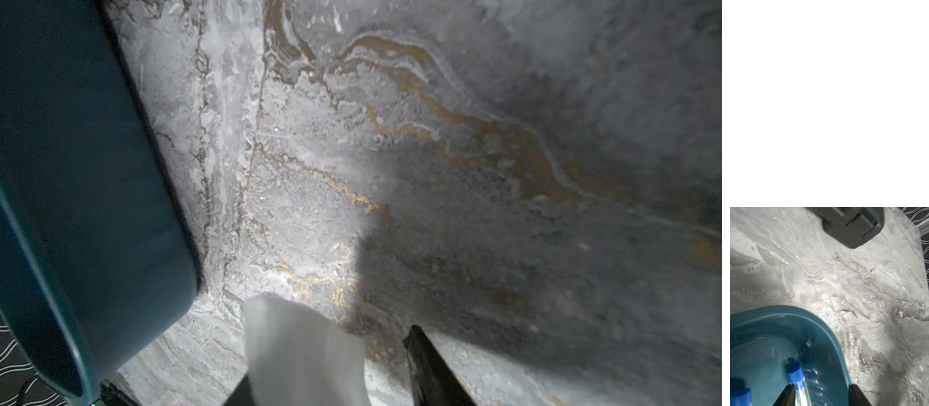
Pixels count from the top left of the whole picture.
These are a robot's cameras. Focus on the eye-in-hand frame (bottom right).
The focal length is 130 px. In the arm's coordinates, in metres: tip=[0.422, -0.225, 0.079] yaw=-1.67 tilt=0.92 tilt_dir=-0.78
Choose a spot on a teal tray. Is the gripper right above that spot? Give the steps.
Teal tray: pixel (821, 323)
Spot straight below the gripper: (792, 380)
Error right in the image ≈ -0.006 m (as if seen from straight overhead; perspective puts the point's pixel right of the landing spot)
Error up in the image ≈ 0.047 m
Image right, in the arm's axes = (cos(yaw), sin(yaw)) = (cos(-1.67), sin(-1.67)) = (-0.099, -0.995)
Image up, in the arm's axes = (-sin(yaw), cos(yaw)) = (0.995, -0.099)
Move = error right × image right + error up × image up = -0.006 × (-0.099, -0.995) + 0.047 × (0.995, -0.099) = (0.047, 0.001) m
New position = tip + move = (0.422, -0.225) + (0.047, 0.001) = (0.469, -0.224) m
Length of the move = √(0.047² + 0.001²) = 0.047 m
Lined up (within 0.02 m)? 0.047 ≥ 0.02, so no
